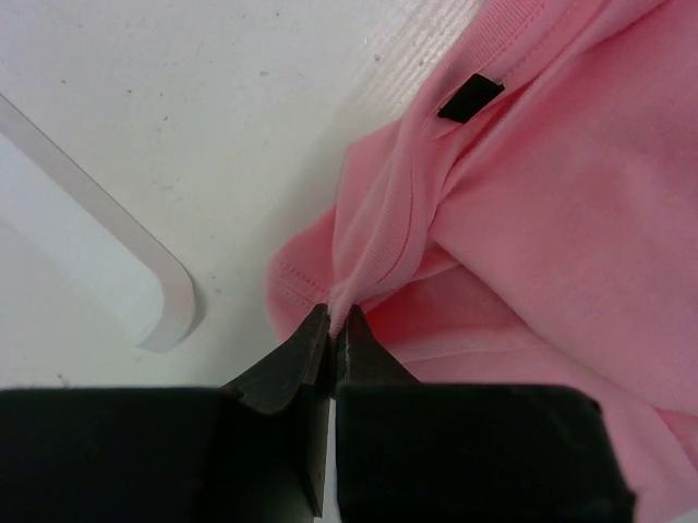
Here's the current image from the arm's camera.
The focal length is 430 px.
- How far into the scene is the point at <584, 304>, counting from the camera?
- 150 mm
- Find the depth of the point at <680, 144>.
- 140 mm
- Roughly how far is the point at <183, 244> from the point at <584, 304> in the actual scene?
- 163 mm
